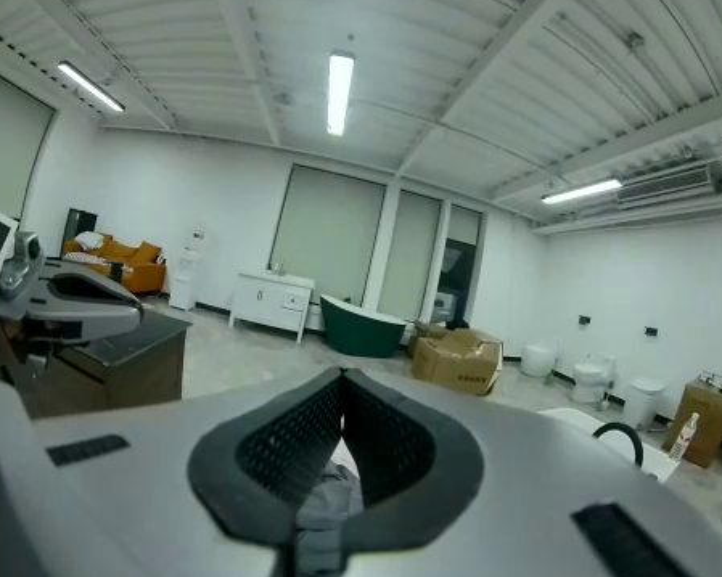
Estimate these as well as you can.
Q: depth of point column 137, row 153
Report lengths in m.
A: Somewhere near 2.77 m.
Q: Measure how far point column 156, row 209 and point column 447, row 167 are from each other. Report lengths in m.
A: About 4.63 m, straight-line.
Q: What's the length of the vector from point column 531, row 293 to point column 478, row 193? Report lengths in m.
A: Around 2.17 m.
